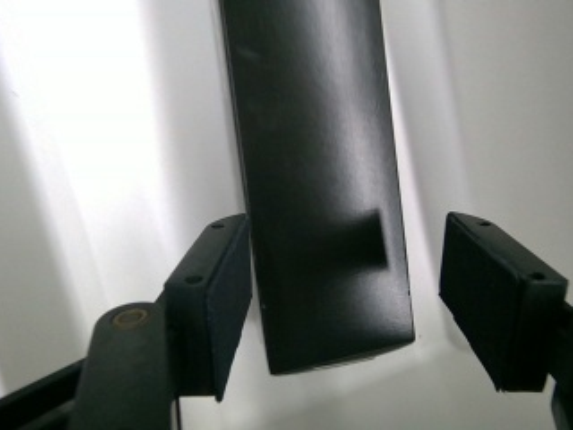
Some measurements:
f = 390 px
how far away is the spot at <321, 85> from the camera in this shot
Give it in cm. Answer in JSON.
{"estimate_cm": 11.7}

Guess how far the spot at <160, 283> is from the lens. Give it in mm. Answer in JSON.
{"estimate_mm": 167}

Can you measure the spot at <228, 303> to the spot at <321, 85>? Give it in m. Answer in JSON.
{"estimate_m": 0.072}

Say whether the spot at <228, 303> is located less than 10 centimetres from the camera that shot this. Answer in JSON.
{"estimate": true}

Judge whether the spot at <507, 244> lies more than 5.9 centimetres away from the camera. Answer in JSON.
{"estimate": true}

